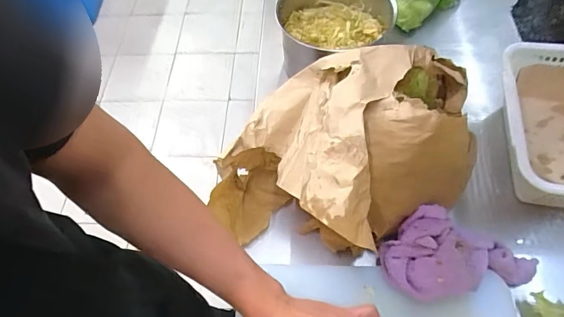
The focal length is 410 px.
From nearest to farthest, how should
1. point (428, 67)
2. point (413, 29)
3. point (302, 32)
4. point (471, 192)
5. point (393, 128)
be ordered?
point (393, 128), point (428, 67), point (471, 192), point (302, 32), point (413, 29)

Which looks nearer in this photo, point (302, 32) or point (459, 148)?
point (459, 148)

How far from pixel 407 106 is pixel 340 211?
149mm

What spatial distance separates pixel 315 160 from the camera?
50.1 cm

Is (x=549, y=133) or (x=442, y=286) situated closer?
(x=442, y=286)

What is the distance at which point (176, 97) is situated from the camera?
1987 mm

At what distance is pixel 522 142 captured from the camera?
538mm

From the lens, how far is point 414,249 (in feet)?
1.690

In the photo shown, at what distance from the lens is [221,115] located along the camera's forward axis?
1.916 meters

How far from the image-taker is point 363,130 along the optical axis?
480 mm

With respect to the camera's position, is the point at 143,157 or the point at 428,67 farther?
the point at 428,67

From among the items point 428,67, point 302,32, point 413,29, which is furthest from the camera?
point 413,29

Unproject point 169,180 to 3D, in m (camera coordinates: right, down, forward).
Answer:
(-0.118, 0.023, 0.426)

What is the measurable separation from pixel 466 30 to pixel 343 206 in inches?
21.30

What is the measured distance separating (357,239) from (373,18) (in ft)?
1.455

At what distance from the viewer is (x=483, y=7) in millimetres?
823

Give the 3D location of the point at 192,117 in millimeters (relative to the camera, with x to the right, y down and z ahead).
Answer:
(-439, -201, 1981)

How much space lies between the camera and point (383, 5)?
0.714 m

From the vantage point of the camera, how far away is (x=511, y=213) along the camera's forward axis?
0.613 metres

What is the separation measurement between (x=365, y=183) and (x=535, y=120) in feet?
1.209

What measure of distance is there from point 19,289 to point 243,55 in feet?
5.985

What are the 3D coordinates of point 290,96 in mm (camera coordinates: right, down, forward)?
(13, -92, 600)

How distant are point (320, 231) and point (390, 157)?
14.9cm
